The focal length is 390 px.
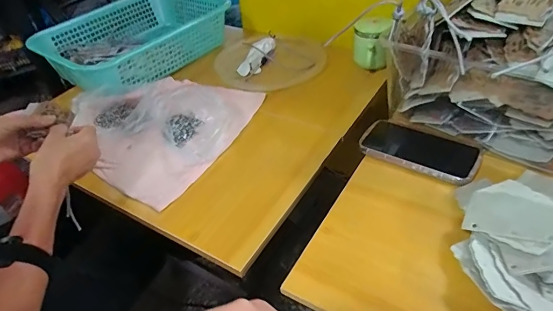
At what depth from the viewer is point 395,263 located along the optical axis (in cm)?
44.1

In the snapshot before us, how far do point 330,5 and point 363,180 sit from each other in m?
0.543

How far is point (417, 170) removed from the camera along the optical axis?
1.743ft

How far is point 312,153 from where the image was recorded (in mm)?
661

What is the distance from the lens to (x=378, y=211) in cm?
48.7

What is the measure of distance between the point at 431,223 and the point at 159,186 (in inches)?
15.43

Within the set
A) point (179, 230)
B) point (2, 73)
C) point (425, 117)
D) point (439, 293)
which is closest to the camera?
point (439, 293)

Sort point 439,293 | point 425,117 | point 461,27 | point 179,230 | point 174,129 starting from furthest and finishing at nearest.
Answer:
point 174,129 → point 425,117 → point 179,230 → point 461,27 → point 439,293

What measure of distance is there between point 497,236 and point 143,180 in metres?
0.493

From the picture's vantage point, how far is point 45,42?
2.871 feet

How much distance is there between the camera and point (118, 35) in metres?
1.005

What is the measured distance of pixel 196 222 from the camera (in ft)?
1.790

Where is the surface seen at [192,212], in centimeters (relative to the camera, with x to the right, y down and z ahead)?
(-11.9, 8.2, 55.8)

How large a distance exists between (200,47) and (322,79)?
298 millimetres

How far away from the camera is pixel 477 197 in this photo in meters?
0.435

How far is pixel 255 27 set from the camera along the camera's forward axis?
1.046 meters

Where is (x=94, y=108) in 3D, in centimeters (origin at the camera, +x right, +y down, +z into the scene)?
(-34.7, -8.9, 74.4)

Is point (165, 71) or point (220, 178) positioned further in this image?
point (165, 71)

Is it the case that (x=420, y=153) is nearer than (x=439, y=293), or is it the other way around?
(x=439, y=293)

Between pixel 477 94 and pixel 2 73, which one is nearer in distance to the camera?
pixel 477 94

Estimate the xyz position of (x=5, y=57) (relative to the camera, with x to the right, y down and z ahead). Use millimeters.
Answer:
(-1161, -420, 1672)

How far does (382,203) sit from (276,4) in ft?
2.182

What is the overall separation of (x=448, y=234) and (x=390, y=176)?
0.104 metres
